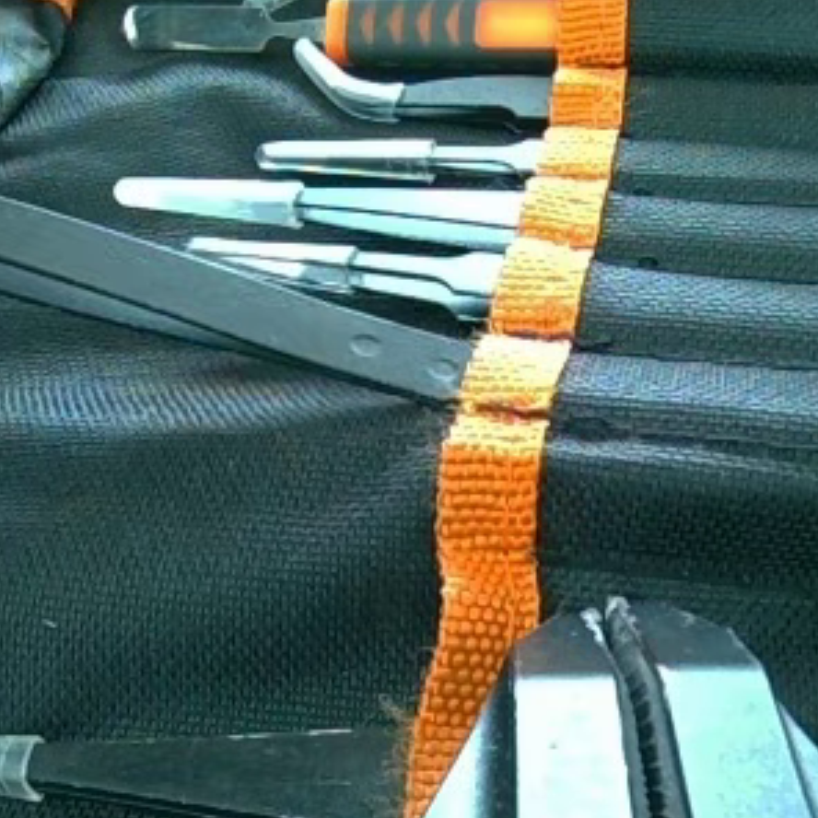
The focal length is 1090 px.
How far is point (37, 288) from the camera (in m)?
0.126
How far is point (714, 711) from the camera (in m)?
0.072
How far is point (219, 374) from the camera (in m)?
0.129
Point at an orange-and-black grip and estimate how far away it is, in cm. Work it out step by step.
Location: (451, 31)
Opposite edges: (327, 33), (556, 33)
Size in pixels = 556 - 327 = 229 px
True size ~ 3.4 cm
Depth = focal length * true size / size in pixels = 1090 * 3.4 / 229 = 16.2 cm
